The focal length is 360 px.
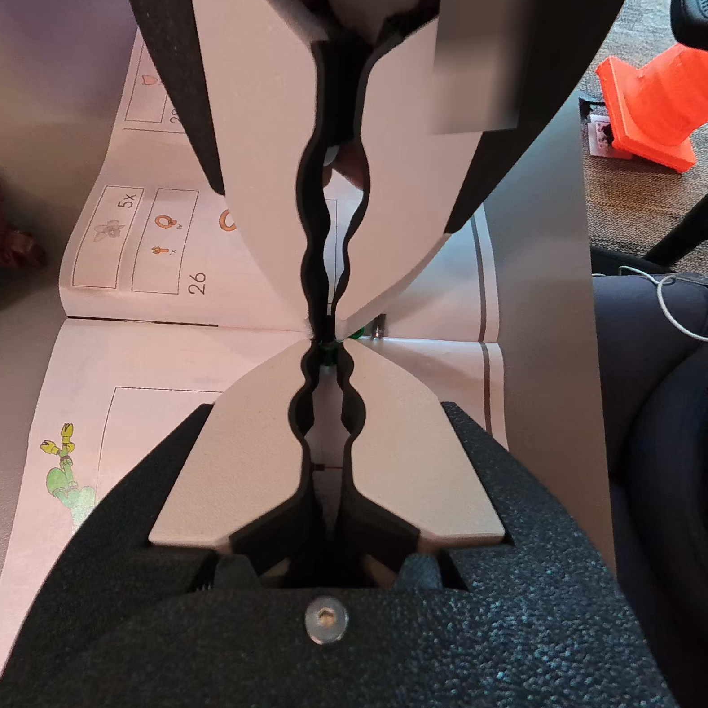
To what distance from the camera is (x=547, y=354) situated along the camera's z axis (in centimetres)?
15.9

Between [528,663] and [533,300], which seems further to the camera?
[533,300]

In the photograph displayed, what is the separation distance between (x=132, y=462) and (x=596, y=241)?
124.9cm

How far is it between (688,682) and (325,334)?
1.074 feet

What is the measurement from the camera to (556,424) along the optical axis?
0.490 ft

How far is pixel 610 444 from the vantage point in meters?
0.296

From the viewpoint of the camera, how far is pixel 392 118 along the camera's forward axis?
0.264ft

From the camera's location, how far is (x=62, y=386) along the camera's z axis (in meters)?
0.129

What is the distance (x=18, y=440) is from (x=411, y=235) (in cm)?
15.3

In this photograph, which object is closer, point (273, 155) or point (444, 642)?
point (444, 642)

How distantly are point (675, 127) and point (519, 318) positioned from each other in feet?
4.420

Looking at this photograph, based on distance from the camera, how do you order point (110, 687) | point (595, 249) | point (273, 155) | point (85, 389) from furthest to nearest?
point (595, 249) > point (85, 389) > point (273, 155) > point (110, 687)

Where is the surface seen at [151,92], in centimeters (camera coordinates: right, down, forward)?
(-10.2, -13.0, 17.8)

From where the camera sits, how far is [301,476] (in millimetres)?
74

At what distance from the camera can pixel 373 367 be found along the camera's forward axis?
11.1 centimetres

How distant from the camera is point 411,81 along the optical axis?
76mm

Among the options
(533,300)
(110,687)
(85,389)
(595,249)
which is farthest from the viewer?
(595,249)

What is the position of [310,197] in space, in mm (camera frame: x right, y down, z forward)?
(-12, -42, 99)

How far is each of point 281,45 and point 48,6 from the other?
22.3 cm

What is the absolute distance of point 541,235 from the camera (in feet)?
0.582

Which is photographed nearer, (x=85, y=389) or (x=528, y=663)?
(x=528, y=663)

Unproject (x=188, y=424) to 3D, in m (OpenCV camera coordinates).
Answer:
(-0.041, 0.017, 0.086)

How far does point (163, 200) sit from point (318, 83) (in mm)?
113
